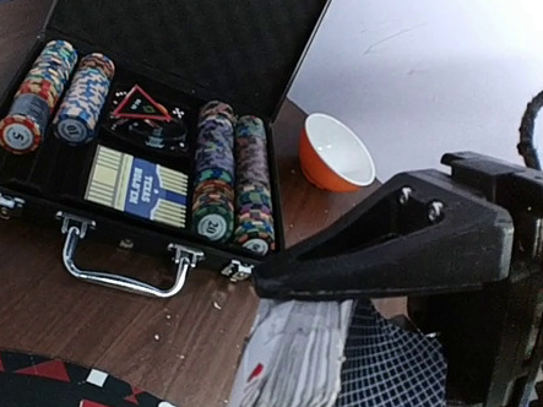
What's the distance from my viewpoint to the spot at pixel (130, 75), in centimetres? Its depth is about 42.6 cm.
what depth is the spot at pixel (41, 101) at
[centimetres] I'd estimate 31.4 cm.
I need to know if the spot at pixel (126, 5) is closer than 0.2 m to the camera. no
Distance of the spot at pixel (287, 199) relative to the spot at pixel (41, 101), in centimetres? Roughly 29.6 cm.
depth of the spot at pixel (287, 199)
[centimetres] The depth is 49.5 cm.
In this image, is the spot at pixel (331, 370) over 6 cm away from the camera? yes
